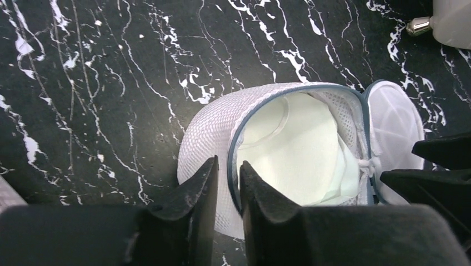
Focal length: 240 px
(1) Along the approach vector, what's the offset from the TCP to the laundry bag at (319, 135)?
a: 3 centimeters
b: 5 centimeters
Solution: b
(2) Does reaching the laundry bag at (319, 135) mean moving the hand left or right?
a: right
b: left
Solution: a
